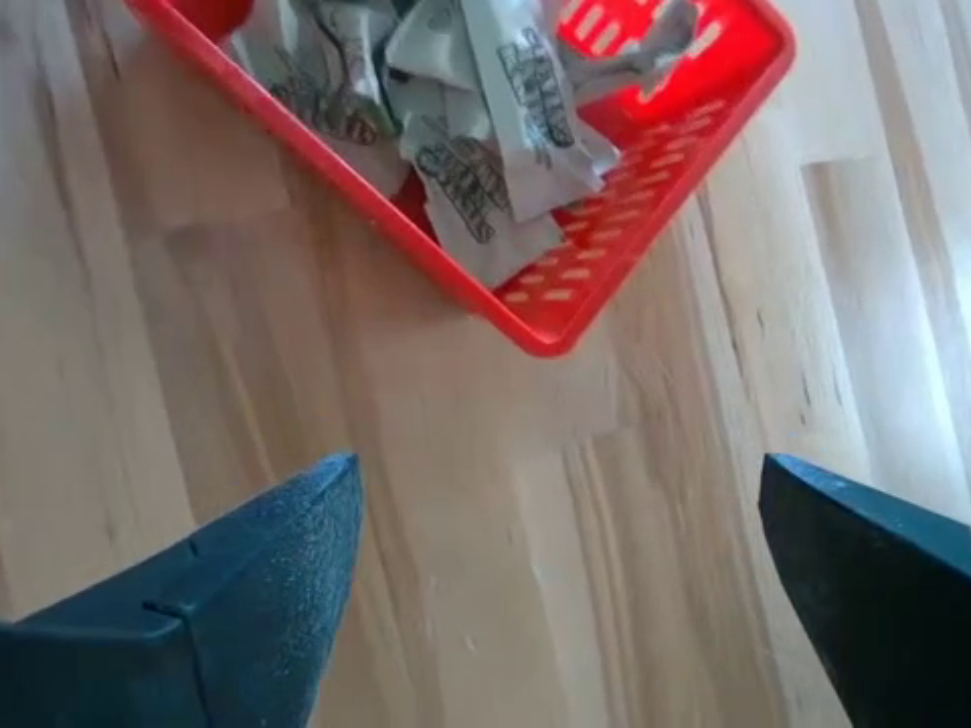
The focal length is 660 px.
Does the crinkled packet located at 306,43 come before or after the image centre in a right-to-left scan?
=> After.
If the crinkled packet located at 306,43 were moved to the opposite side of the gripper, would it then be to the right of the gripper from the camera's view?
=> Yes.
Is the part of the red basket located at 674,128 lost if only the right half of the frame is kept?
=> No.
